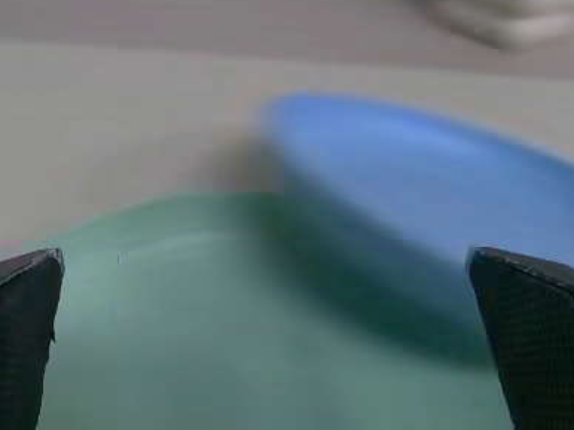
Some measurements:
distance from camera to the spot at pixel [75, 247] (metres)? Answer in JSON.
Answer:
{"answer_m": 0.200}
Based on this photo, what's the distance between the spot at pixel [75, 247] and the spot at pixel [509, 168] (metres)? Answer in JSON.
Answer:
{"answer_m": 0.207}
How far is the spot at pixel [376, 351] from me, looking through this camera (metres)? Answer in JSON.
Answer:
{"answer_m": 0.187}
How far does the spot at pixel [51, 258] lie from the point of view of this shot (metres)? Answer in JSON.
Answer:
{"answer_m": 0.093}
